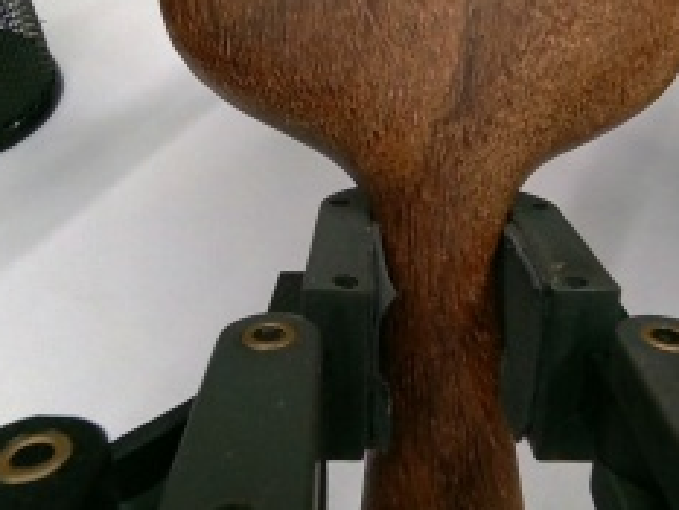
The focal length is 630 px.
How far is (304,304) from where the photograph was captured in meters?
0.078

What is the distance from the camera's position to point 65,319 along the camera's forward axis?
0.191 m

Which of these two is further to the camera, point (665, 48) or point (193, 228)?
point (193, 228)

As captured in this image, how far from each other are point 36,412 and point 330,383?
0.406 feet

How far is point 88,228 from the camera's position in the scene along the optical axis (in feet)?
0.701

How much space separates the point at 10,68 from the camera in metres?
0.225

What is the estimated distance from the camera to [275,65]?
87mm

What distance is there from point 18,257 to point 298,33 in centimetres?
15.4

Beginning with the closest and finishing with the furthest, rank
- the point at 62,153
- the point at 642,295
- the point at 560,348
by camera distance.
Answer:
the point at 560,348 → the point at 642,295 → the point at 62,153

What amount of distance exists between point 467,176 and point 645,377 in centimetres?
3.6

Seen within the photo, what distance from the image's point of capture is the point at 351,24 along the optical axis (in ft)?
0.280

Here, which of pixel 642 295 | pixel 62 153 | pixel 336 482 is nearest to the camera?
pixel 336 482

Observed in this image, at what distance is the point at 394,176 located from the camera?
0.292ft

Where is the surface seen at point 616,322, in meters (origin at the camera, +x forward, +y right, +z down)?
(0.075, 0.034, 0.008)

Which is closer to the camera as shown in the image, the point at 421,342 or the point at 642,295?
the point at 421,342

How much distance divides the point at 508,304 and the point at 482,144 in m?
0.023

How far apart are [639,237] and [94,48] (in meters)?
0.236

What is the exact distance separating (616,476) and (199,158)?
0.641ft

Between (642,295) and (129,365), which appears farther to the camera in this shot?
(642,295)

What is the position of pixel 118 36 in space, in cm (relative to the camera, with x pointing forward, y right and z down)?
(28.4, -9.7, -9.6)

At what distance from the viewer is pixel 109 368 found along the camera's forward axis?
7.14 inches

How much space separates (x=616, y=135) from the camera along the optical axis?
259mm

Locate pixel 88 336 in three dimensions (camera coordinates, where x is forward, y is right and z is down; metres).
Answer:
(0.188, -0.071, 0.023)
